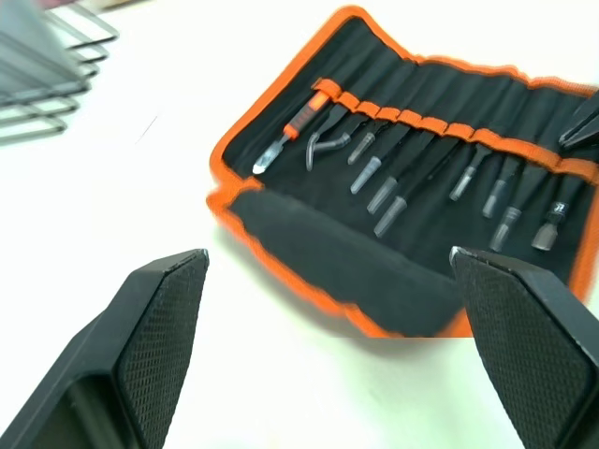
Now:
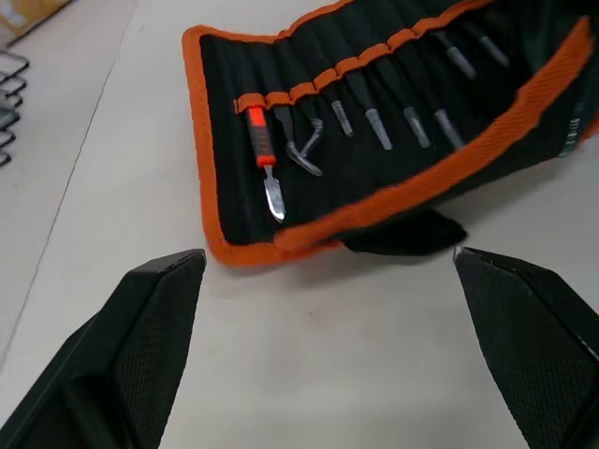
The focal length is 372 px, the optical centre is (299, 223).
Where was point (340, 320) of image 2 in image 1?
out of view
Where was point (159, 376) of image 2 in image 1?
on the gripper
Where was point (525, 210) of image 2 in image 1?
out of view
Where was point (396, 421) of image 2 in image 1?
out of view
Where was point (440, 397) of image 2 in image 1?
out of view
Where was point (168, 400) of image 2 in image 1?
on the gripper
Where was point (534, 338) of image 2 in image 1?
on the gripper
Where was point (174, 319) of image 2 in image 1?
on the gripper
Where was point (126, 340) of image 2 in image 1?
on the gripper
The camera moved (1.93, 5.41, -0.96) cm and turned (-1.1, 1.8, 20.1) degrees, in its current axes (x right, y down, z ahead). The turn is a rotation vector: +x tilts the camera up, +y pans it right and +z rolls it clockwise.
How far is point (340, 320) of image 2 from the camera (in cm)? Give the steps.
Same point in image 1: out of view, so can't triangulate
Depth: about 14.2 cm
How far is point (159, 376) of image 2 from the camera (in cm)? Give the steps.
Same point in image 1: it moves with the camera, so can't triangulate
Depth: about 7.2 cm
